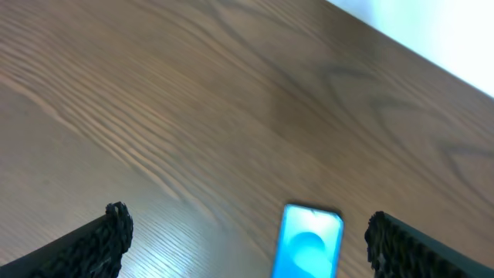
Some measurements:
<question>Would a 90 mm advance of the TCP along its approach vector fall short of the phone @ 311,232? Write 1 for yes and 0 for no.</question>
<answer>1</answer>
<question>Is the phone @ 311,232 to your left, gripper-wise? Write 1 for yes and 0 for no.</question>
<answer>0</answer>
